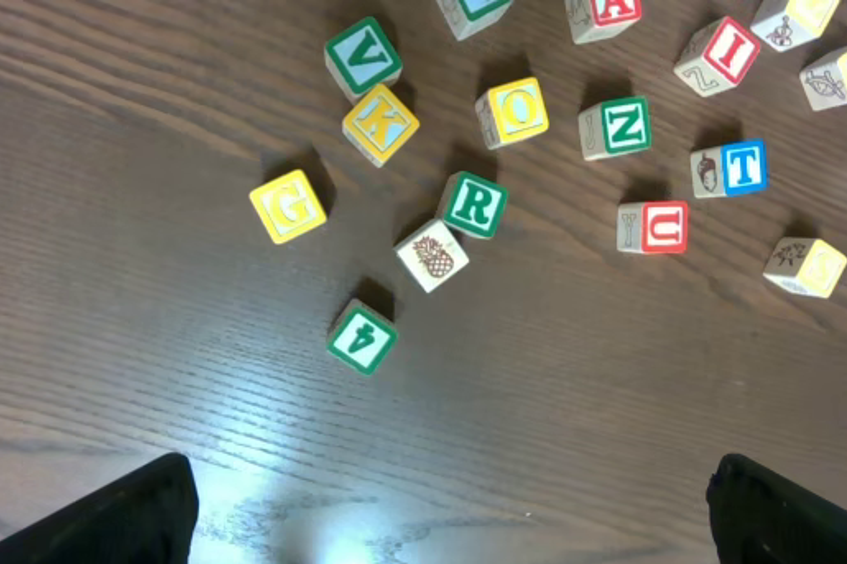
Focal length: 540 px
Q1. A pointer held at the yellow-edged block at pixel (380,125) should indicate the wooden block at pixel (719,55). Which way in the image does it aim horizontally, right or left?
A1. Right

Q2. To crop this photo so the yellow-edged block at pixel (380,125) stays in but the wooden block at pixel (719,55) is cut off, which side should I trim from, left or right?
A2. Right

